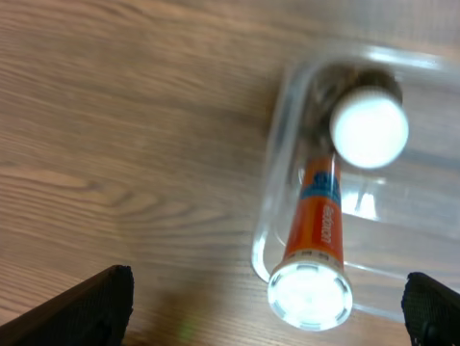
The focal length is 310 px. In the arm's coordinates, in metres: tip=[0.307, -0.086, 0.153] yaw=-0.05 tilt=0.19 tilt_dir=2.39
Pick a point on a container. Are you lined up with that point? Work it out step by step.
Container: at (456, 214)
Spot straight below the gripper: (295, 148)
Offset right in the image ≈ 0.129 m
Offset up in the image ≈ -0.047 m
Image right, in the arm's axes = (cos(yaw), sin(yaw)) = (cos(-0.05), sin(-0.05)) = (0.999, -0.050)
Image up, in the arm's axes = (-sin(yaw), cos(yaw)) = (0.050, 0.999)
Move = offset right × image right + offset up × image up = 0.129 × (0.999, -0.050) + (-0.047) × (0.050, 0.999) = (0.127, -0.053) m
New position = tip + move = (0.307, -0.086) + (0.127, -0.053) = (0.434, -0.139) m
Length of the move = √(0.127² + (-0.053)²) = 0.138 m
Lined up (within 0.02 m)? 0.138 ≥ 0.02, so no
